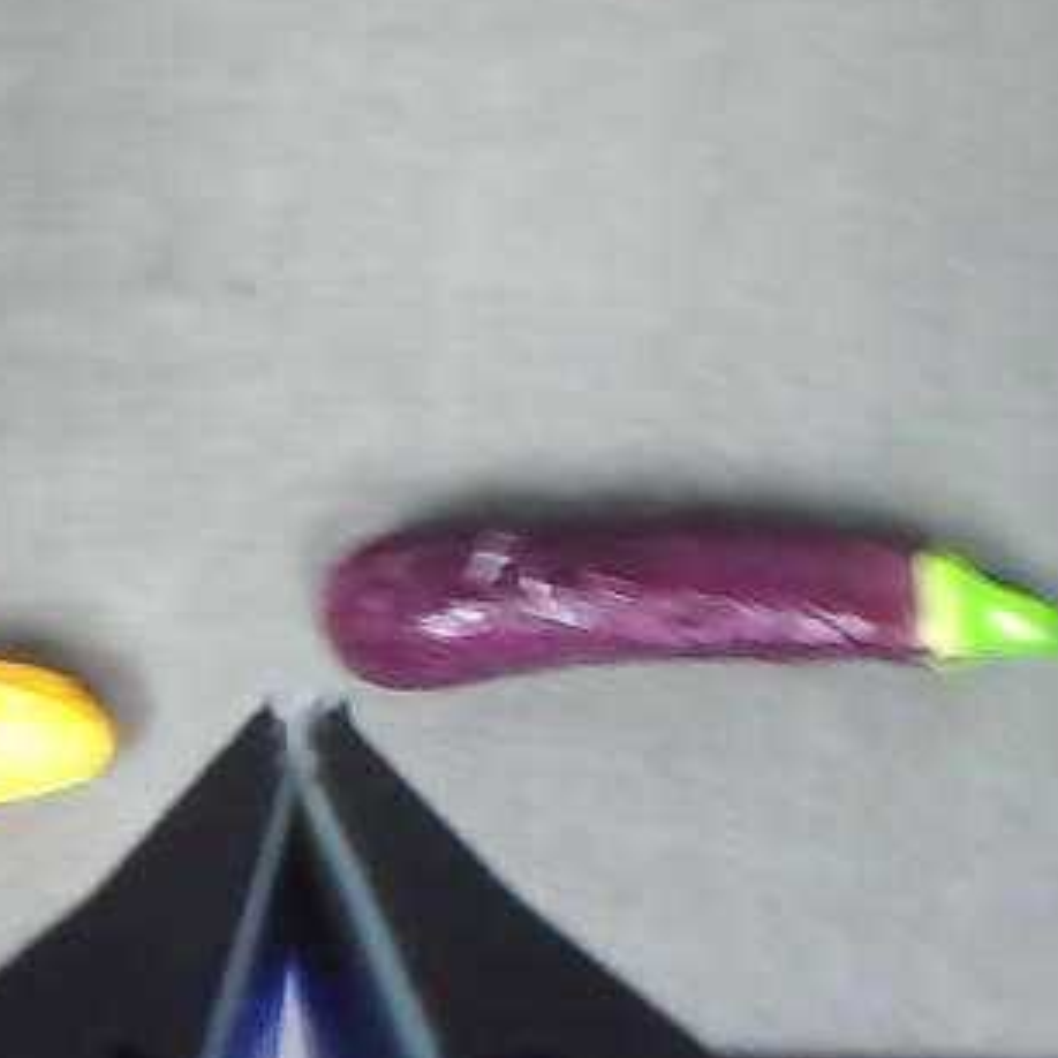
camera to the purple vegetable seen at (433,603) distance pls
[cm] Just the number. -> 37
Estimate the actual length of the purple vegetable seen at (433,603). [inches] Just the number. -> 6
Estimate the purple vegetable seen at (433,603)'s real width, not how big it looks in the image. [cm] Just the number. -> 3
